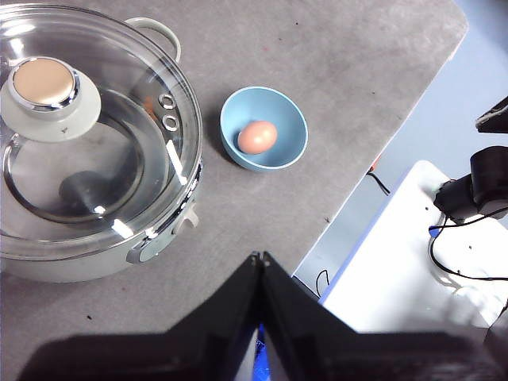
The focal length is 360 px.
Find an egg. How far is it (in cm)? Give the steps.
Pixel: (258, 136)
Opposite edges: (237, 137), (276, 137)
Size in the image = 276 - 237 = 39 px
True size ≈ 5.3 cm
Distance = focal length · true size / size in the image = 360 · 5.3 / 39 = 48.9 cm
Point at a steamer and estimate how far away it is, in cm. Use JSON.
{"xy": [95, 266], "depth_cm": 32.5}
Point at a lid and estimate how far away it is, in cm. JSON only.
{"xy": [134, 158], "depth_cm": 39.6}
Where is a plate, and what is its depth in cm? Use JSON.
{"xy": [290, 119], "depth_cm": 49.9}
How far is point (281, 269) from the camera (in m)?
0.114
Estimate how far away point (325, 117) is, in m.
0.569
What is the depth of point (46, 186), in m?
0.363
